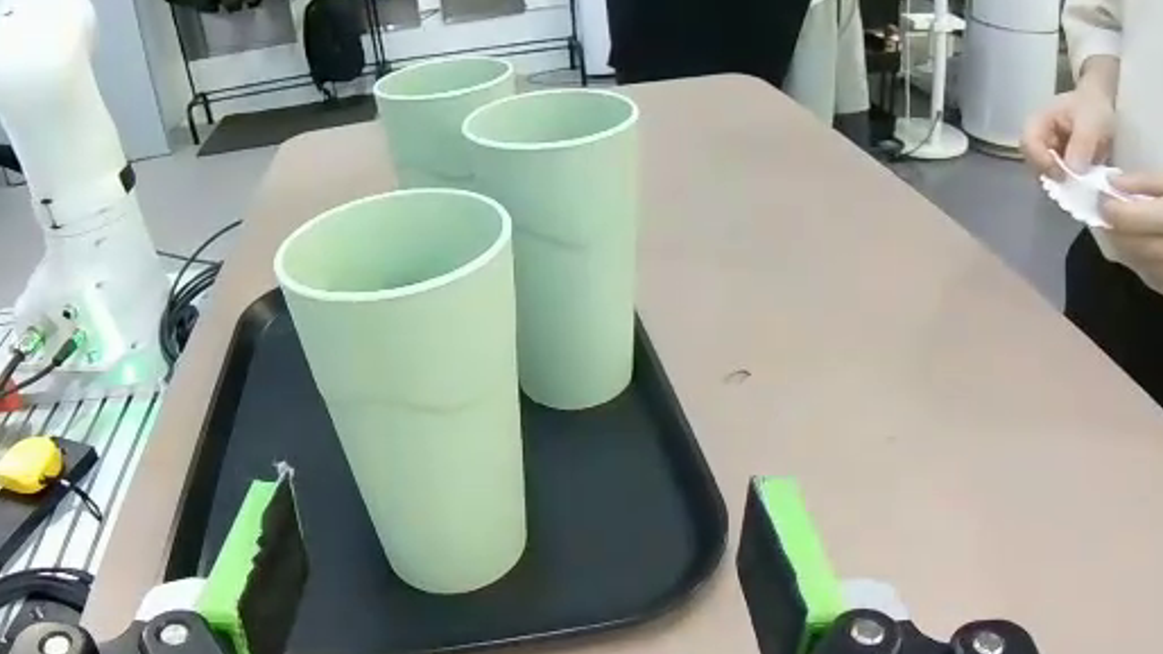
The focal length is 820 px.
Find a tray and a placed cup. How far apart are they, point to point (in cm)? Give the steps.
Tray: at (625, 505), depth ≈ 37.3 cm
Placed cup: at (378, 340), depth ≈ 26.4 cm
Difference in the image plane ≈ 13.2 cm
Depth difference = 37.3 − 26.4 = 10.9 cm
Total distance = √(difference in the image plane² + depth difference²) = √(13.2² + 10.9²) = 17.1 cm
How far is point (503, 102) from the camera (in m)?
0.42
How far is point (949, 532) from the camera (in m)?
0.33
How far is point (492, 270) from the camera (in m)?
0.27
